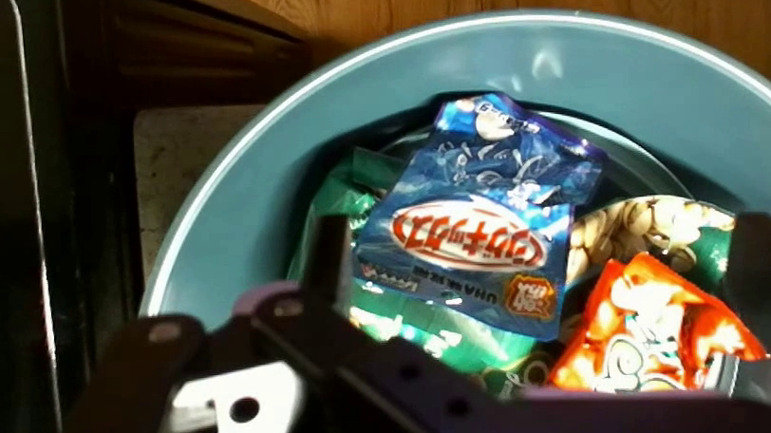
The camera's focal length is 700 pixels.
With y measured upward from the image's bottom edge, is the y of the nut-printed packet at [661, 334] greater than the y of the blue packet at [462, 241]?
no

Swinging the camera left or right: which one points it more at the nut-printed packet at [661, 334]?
right

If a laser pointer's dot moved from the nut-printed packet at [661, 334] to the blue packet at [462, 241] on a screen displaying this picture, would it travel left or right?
left

